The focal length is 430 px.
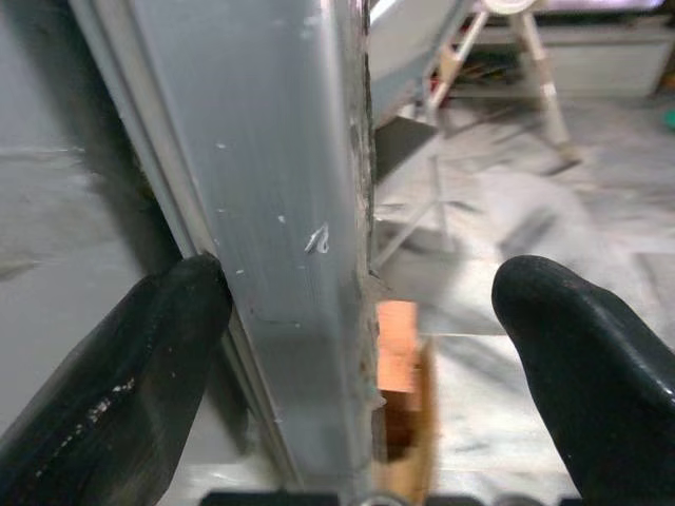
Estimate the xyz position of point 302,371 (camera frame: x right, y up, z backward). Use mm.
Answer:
(-12, -37, -132)

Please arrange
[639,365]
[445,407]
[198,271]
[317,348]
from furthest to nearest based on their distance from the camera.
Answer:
[445,407], [317,348], [198,271], [639,365]

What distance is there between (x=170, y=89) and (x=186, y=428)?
0.197 feet

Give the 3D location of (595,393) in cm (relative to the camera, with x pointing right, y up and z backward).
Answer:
(4.1, -2.3, -6.9)

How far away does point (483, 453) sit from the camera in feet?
2.770

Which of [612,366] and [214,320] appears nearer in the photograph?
[612,366]

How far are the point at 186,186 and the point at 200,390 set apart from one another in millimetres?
40

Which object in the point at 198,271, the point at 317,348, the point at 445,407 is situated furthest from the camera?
the point at 445,407

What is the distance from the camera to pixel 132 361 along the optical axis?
62mm

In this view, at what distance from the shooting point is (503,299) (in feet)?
0.321

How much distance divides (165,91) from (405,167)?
86.5 cm

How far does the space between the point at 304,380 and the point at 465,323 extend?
92.4 centimetres

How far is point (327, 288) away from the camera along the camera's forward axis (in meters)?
0.110

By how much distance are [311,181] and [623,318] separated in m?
0.062

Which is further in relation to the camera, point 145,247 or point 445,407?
point 445,407

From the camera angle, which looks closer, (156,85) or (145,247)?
(156,85)

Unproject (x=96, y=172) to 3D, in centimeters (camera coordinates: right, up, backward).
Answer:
(-5.2, 1.7, -9.1)

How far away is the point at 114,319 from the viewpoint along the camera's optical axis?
0.228 ft

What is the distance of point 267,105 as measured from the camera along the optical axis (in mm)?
78

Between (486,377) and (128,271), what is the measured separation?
3.094ft

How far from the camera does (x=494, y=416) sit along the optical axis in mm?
886

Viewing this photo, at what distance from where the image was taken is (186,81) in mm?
70

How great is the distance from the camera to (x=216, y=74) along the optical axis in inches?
2.81
